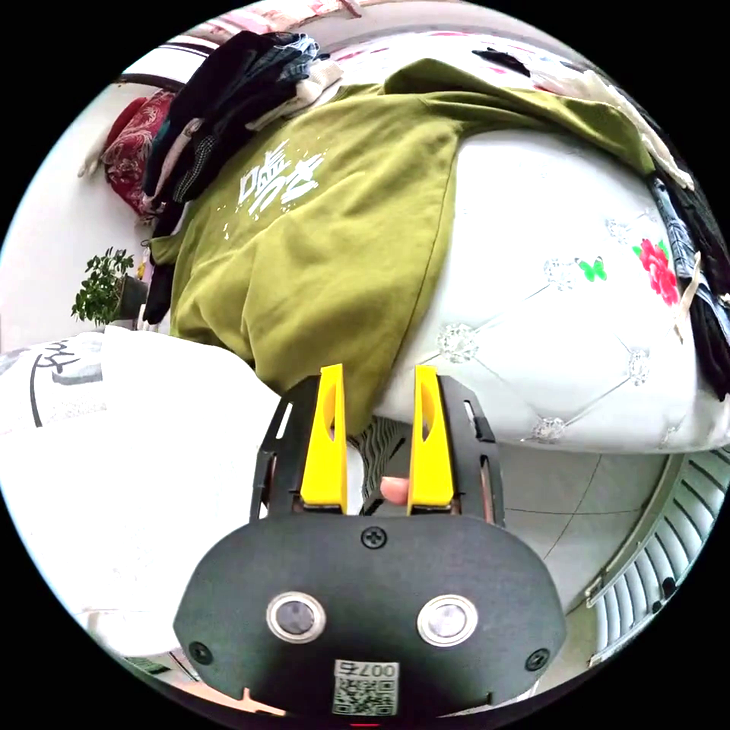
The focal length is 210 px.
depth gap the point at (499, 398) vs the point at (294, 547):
6.4 inches.
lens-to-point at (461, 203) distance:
8.1 inches.
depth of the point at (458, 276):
8.4 inches.
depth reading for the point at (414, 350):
9.3 inches.
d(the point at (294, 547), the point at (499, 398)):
9.1 inches.
